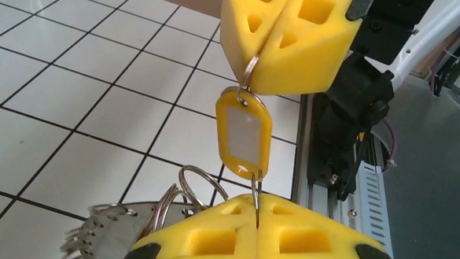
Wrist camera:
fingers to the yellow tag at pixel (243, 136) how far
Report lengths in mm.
30mm

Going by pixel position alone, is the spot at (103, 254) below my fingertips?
yes

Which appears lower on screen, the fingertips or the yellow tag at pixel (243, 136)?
the fingertips

